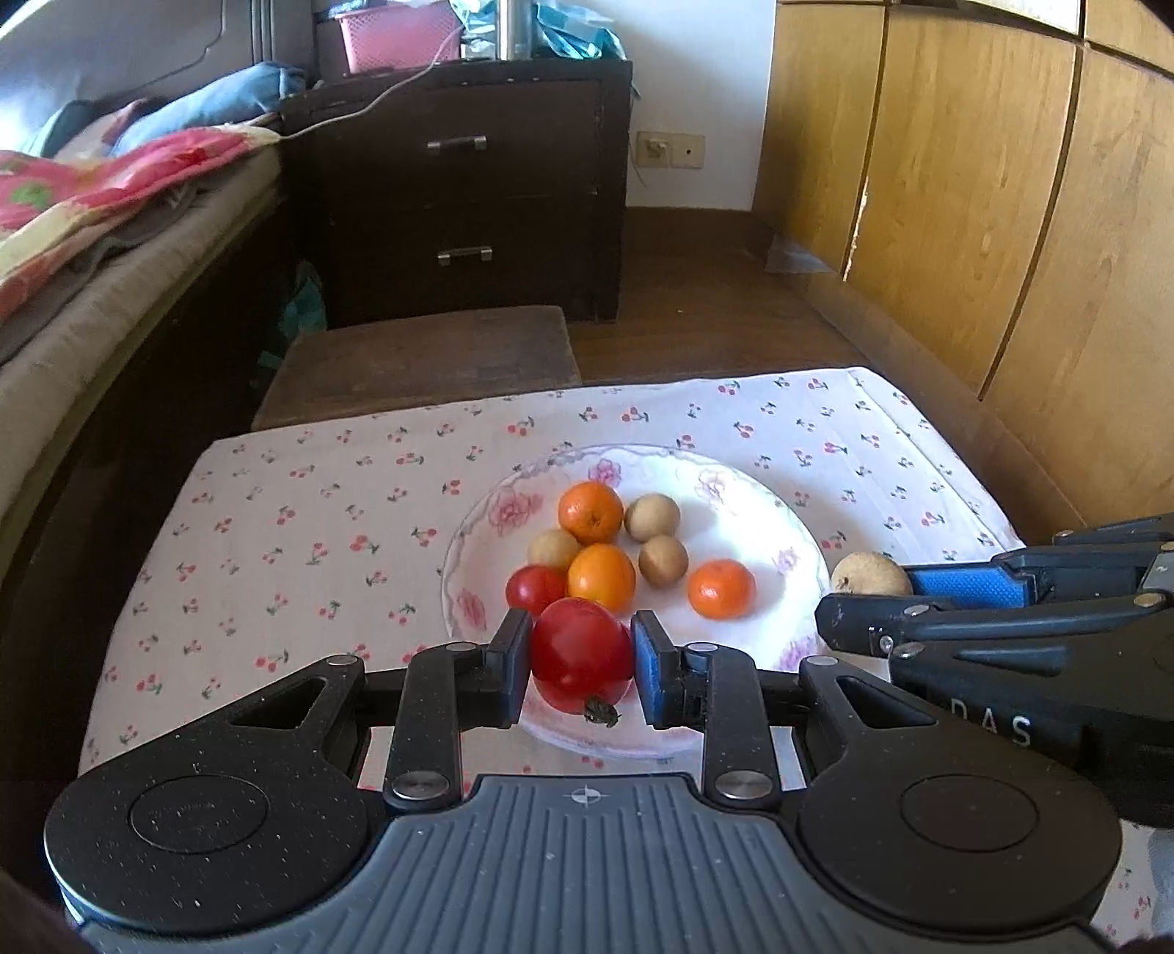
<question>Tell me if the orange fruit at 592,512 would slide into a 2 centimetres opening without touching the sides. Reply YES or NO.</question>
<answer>NO</answer>
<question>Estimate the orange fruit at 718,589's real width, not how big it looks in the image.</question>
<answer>3.4 centimetres</answer>
